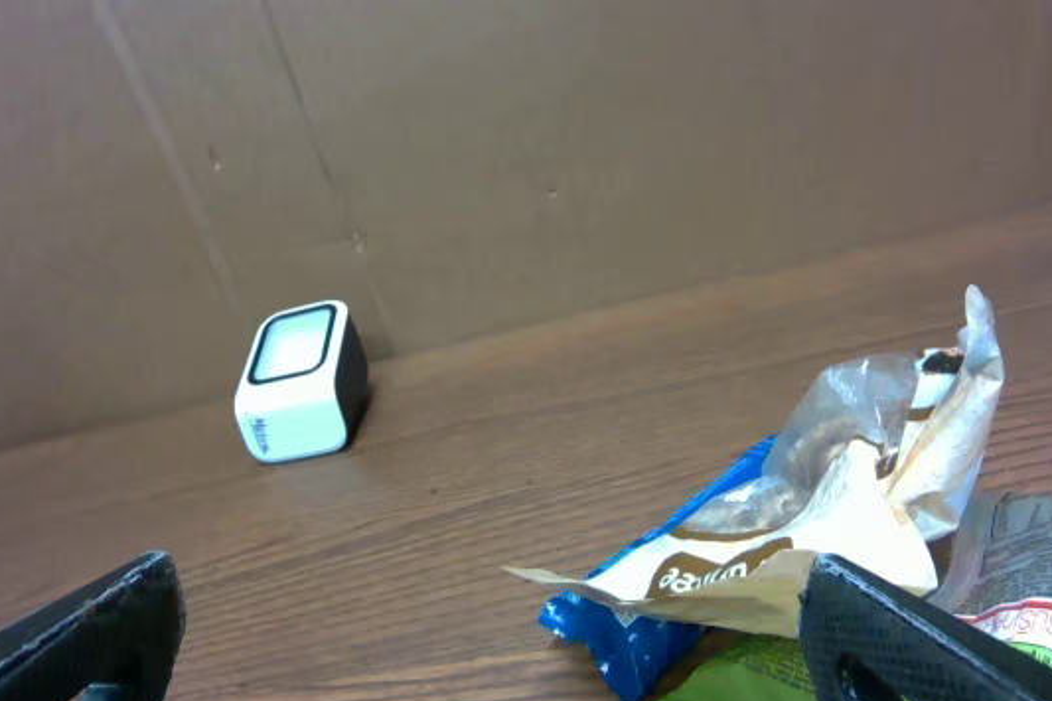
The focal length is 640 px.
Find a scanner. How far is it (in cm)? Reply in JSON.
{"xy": [300, 380], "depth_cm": 51.2}
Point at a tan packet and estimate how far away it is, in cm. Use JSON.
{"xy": [810, 518], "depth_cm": 20.0}
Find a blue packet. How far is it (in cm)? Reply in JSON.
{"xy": [626, 646], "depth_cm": 24.8}
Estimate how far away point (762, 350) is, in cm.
48.0
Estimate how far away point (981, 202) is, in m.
0.568
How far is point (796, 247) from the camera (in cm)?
59.6
